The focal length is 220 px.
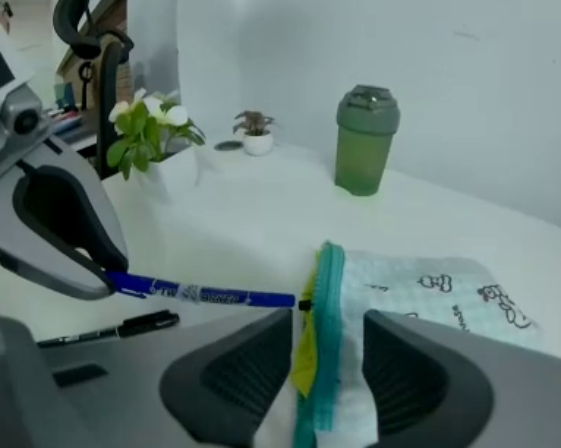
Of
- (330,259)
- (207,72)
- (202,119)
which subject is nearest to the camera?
(330,259)

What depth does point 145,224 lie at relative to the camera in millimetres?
278

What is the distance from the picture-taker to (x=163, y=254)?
0.237 m

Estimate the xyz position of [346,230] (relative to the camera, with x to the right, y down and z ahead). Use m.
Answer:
(0.078, 0.009, 0.255)

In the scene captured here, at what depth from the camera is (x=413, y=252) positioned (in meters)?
0.218

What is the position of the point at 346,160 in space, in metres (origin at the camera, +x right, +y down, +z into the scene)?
(0.092, -0.091, 0.295)

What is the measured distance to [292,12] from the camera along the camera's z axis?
396 millimetres

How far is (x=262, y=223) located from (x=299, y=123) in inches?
15.37

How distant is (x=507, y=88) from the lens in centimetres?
21.9

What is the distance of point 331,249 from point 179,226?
0.202 meters

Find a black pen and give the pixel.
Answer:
[107,331]

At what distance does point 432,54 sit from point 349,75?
182 millimetres

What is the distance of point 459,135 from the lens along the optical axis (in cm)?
32.4

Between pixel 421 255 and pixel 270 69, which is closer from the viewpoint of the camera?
pixel 421 255

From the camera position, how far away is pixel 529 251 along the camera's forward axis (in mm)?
188

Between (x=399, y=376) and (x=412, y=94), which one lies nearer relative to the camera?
(x=399, y=376)

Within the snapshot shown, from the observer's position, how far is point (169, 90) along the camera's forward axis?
525 mm

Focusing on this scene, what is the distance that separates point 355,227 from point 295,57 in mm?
461
